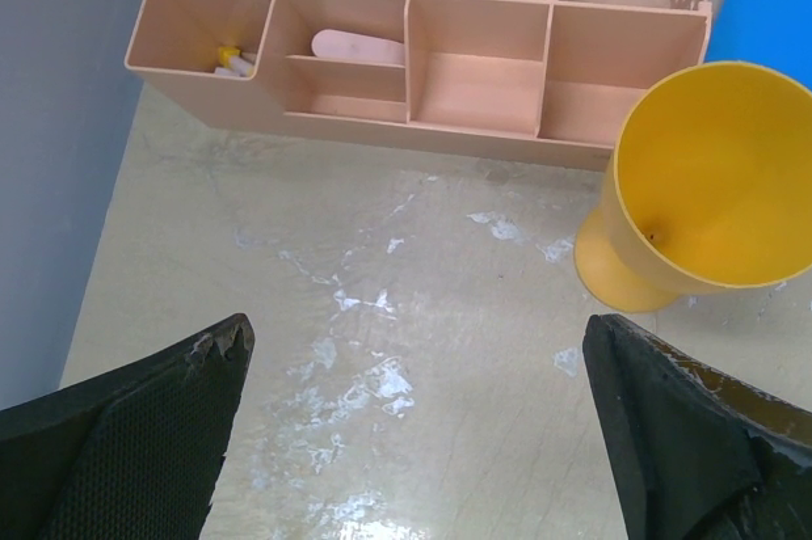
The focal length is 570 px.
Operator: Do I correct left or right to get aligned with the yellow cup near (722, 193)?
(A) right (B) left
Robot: A
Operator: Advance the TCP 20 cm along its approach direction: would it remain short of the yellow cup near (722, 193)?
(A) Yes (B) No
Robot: B
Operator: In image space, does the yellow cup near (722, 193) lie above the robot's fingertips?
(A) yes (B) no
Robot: A
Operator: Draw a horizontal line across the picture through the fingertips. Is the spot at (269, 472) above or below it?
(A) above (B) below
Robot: B
